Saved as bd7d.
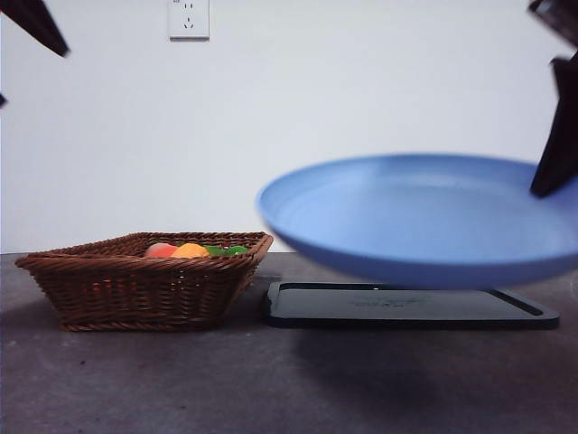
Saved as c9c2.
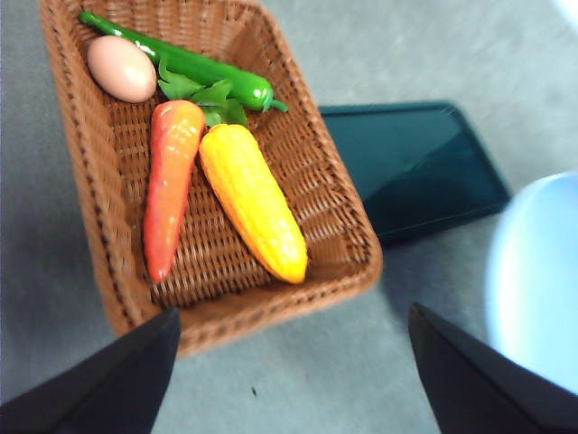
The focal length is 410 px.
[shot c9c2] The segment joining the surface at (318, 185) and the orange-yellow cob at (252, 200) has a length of 69 mm.
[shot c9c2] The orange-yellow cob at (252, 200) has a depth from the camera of 307 mm.
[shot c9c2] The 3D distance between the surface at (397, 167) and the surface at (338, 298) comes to 221 mm.
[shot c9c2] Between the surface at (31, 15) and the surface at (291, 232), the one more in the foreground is the surface at (291, 232).
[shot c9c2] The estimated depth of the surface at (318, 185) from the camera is 350 mm.
